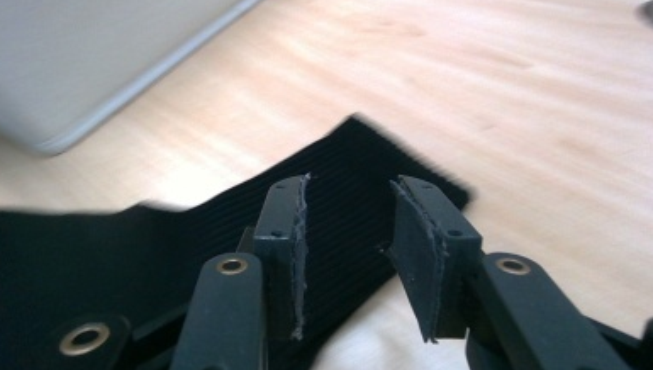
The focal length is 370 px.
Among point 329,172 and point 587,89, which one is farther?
point 587,89

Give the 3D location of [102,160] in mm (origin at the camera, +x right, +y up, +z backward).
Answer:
(-124, 14, -202)

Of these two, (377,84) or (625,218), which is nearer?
(625,218)

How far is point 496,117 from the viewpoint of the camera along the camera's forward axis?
199 mm

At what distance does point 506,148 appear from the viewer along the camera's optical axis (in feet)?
0.609

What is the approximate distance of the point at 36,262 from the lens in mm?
161

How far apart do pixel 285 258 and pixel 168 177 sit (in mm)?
139

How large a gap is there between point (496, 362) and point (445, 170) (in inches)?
4.97

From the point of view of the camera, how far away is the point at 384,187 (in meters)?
0.175

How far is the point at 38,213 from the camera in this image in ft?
0.593

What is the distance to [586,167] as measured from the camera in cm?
17.5

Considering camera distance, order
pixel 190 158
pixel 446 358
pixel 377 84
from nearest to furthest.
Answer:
1. pixel 446 358
2. pixel 190 158
3. pixel 377 84

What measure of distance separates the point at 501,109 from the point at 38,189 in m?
0.254

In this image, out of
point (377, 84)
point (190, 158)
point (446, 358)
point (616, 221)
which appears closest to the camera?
point (446, 358)

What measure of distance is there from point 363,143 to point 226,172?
0.073 meters

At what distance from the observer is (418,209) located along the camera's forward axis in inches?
3.48

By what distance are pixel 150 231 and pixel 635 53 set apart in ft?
0.961

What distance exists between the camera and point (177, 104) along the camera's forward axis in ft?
0.744

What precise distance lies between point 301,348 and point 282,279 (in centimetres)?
6.9

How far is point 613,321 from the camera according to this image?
0.434 ft

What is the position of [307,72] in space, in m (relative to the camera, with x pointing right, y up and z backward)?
(-0.012, 0.073, -0.237)

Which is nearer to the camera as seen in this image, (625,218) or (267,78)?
(625,218)

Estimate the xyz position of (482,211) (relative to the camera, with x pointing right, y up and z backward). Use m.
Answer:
(0.069, -0.012, -0.164)
